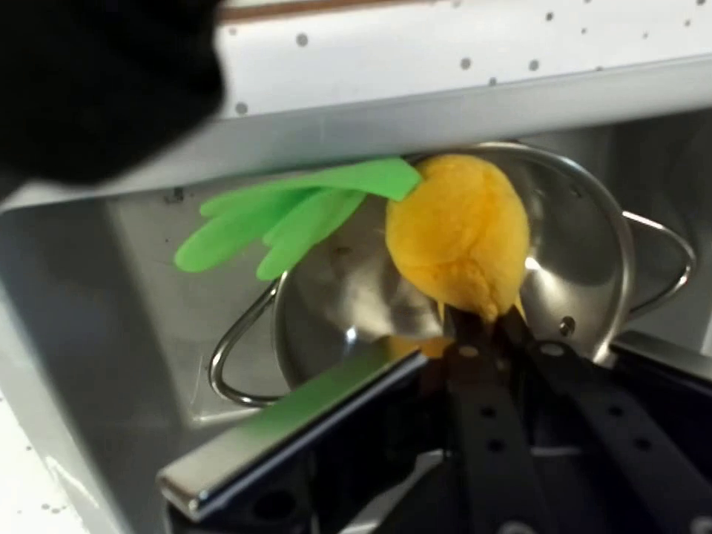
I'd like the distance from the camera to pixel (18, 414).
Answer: Somewhere near 7.2 inches.
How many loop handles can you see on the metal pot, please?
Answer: There are two loop handles on the pot.
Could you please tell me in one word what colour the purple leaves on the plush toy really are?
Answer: Green.
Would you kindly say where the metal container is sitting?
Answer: It is sitting in a grey sink basin.
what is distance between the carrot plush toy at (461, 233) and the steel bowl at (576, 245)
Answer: Looks like 2.6 inches.
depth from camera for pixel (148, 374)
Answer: Close to 9.3 inches.
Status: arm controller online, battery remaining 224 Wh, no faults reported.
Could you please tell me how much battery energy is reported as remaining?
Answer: 224 Wh remaining.
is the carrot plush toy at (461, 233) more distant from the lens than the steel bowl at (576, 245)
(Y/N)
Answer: N.
